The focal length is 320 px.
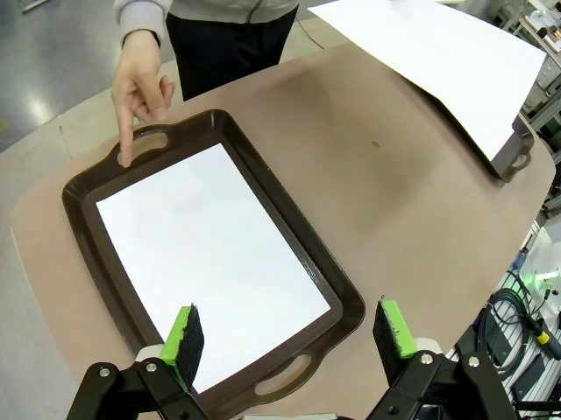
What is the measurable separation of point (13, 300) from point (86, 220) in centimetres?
112.6

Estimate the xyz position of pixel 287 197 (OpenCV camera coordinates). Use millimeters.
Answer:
(13, -23, 442)

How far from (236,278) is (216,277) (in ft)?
0.088

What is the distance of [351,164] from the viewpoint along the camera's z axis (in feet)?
1.703

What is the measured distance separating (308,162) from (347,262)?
17.0 cm

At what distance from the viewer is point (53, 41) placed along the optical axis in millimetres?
1477

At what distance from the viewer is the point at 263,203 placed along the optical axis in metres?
0.458

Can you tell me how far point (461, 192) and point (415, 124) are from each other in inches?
6.51

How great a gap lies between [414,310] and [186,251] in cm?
35.1

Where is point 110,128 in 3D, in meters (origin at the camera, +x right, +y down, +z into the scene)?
(-0.813, -0.414, 1.341)

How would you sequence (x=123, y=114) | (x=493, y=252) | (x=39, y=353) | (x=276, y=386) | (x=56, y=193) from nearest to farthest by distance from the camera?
(x=123, y=114) → (x=276, y=386) → (x=56, y=193) → (x=493, y=252) → (x=39, y=353)

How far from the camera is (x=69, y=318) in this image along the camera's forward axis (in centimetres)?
35.4

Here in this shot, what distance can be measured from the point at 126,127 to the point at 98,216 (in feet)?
0.475

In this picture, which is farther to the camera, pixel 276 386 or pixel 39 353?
pixel 39 353

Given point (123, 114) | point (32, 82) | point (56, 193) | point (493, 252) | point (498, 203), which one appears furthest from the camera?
point (32, 82)

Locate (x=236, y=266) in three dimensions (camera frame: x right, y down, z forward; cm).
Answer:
(-5.7, 7.0, 41.9)

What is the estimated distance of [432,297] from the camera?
460 millimetres

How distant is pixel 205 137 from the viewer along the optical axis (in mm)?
480

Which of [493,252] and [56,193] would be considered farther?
[493,252]

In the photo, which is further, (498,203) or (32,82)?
(32,82)

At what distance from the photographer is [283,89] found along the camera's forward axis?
1.811 feet

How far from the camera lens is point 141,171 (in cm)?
44.1

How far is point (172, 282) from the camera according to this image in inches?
15.52
